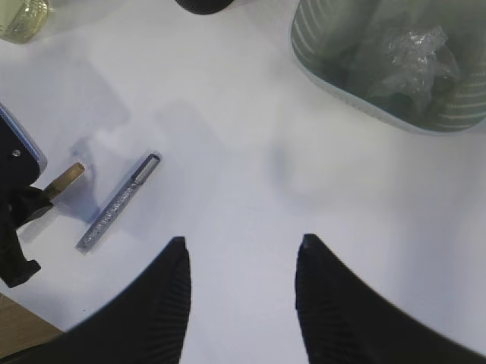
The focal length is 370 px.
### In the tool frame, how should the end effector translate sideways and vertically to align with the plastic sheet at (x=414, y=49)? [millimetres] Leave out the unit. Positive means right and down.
(141, -36)

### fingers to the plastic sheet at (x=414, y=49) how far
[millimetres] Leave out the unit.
250

